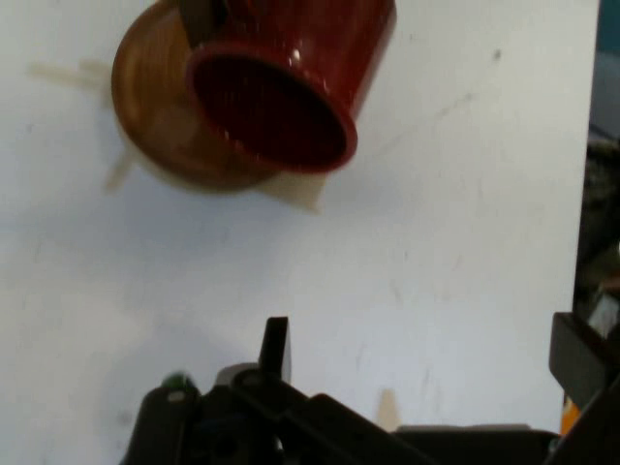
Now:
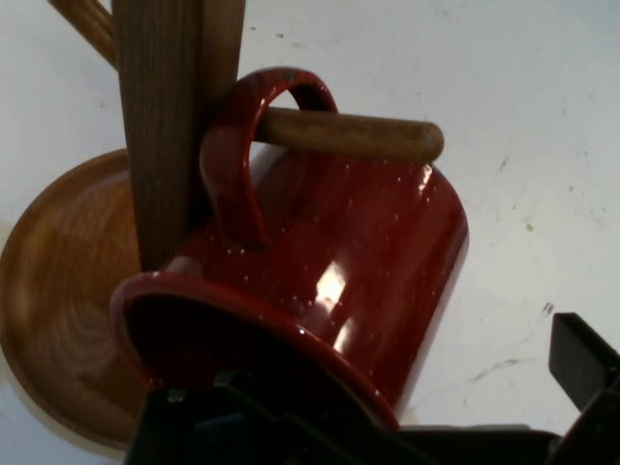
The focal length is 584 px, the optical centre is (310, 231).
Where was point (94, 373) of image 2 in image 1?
[185, 144]
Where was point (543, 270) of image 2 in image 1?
[495, 29]
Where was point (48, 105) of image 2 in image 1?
out of view
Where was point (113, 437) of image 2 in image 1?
[206, 179]
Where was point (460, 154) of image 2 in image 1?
out of view
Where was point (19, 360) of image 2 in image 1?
[140, 143]
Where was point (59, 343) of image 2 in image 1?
[160, 130]
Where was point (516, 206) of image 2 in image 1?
out of view
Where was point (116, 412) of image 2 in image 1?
[204, 164]
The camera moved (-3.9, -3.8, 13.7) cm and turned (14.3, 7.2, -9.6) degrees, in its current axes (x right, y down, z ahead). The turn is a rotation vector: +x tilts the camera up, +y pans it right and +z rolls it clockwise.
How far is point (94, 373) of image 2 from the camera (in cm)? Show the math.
Match in image 1: (185, 144)
Lens distortion: small
Without the rotation = (185, 144) rotated by (-14.3, -7.2, 9.6) degrees = (112, 263)
Disparity in y = 263 - 373 = -110 px
Pixels from centre = 263 - 231 = 32 px
Depth = (focal length * move down - pixels from centre * move ahead) / disparity = (584 * (-3.8) - 32 * 13.7) / (-110) = (-2219.2 - 438.4) / (-110) = -2657.6 / (-110) = 24.2 cm
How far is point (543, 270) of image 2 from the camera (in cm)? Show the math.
Match in image 1: (495, 29)
Lens distortion: small
Without the rotation = (495, 29) rotated by (-14.3, -7.2, 9.6) degrees = (427, 210)
Disparity in x = 427 - 543 = -116 px
Pixels from centre = 427 - 310 = 117 px
Depth = (focal length * move right - pixels from centre * move ahead) / disparity = (584 * (-3.9) - 117 * 13.7) / (-116) = (-2277.6 - 1602.9) / (-116) = -3880.5 / (-116) = 33.5 cm
